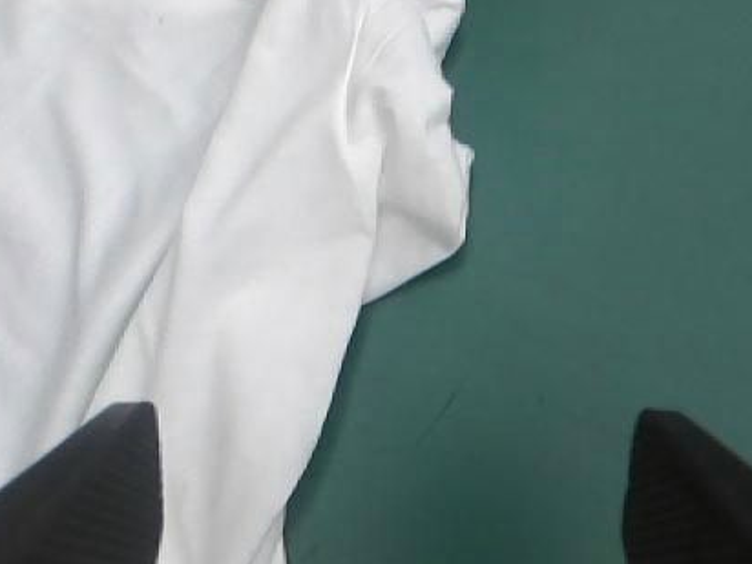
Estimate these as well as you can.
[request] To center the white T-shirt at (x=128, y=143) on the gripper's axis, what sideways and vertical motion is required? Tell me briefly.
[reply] Go 4.7 inches left and 1.3 inches down.
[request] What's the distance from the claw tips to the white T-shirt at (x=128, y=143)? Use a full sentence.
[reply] Measured at the fingertips, my distance to the white T-shirt is 12.6 inches.
